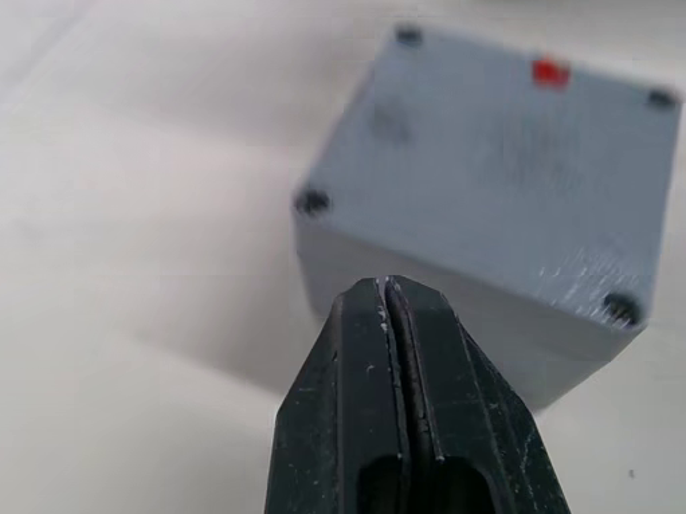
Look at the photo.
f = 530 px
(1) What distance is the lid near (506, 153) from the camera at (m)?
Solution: ~0.132 meters
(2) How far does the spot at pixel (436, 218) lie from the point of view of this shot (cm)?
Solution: ~12.0 centimeters
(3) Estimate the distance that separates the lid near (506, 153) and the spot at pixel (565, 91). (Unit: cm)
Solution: ~2.9 centimeters
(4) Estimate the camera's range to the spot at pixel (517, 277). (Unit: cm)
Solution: ~11.2 centimeters
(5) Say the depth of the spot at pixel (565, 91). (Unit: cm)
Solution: ~14.3 centimeters
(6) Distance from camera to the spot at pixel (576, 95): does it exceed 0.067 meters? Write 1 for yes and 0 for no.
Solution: 1
